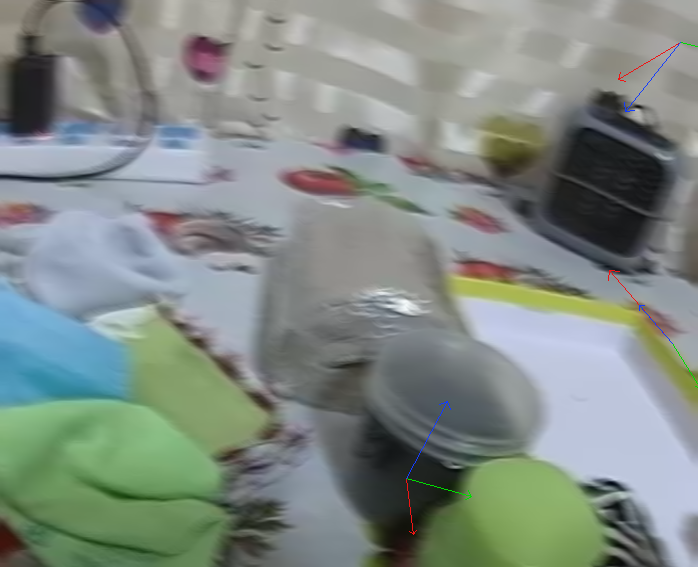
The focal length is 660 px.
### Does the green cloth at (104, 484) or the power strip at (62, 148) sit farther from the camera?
the power strip

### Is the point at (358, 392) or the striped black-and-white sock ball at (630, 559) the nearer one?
the striped black-and-white sock ball at (630, 559)

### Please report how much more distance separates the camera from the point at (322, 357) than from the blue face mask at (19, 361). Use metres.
0.090 metres

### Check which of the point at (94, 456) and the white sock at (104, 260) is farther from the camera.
the white sock at (104, 260)

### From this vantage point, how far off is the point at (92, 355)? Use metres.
0.228 metres

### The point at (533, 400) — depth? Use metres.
0.245 metres

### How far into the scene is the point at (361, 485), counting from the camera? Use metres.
0.251 metres

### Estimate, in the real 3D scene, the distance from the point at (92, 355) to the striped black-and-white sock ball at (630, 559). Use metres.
0.213 metres

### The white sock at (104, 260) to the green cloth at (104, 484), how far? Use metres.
0.135 metres

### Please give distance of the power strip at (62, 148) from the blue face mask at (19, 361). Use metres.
0.339 metres

